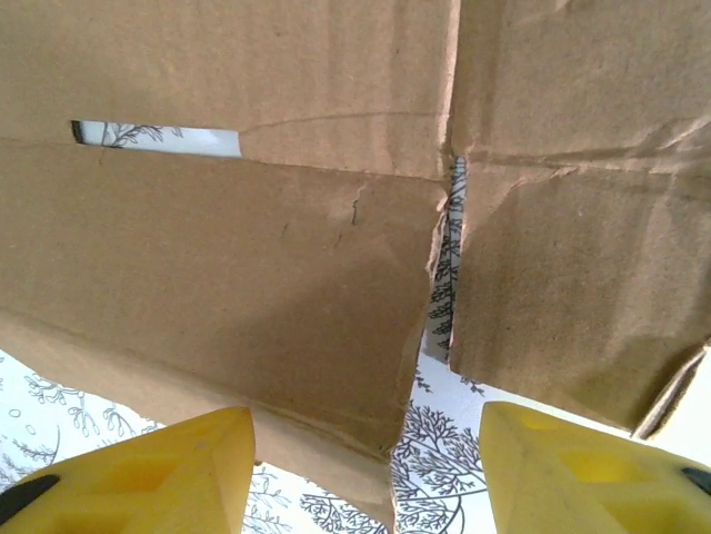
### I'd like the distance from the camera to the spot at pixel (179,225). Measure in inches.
4.4 inches.

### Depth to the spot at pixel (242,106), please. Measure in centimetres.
10.0 centimetres.

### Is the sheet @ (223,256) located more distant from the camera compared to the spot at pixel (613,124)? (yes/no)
Yes.

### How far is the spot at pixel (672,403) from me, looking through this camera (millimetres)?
82 millimetres.

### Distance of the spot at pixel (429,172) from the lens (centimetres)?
8.8 centimetres.

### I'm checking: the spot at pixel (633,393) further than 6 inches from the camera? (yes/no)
No.

